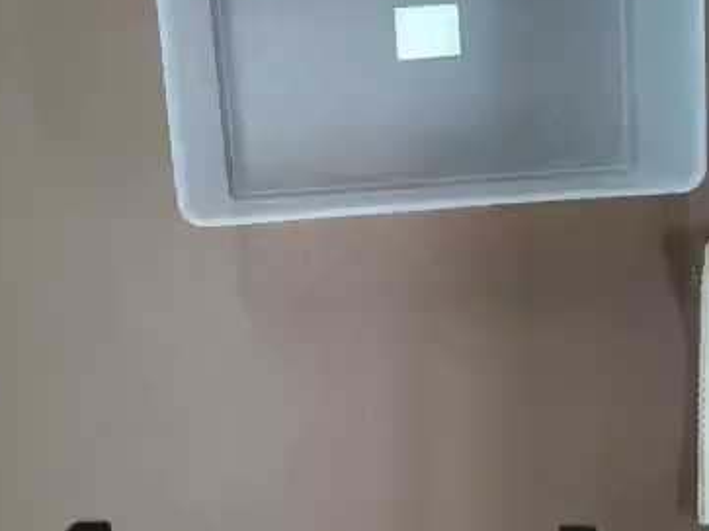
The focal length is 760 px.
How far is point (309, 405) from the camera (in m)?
0.585
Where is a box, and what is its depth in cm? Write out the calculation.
Pixel: (192, 69)
Opposite edges: (158, 19), (703, 15)
Size in pixels = sqrt((703 - 158)^2 + (19 - 15)^2) = 545 px
True size: about 32.4 cm
Distance = focal length * true size / size in pixels = 760 * 32.4 / 545 = 45.2 cm
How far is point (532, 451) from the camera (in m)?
0.591
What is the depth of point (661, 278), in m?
0.571
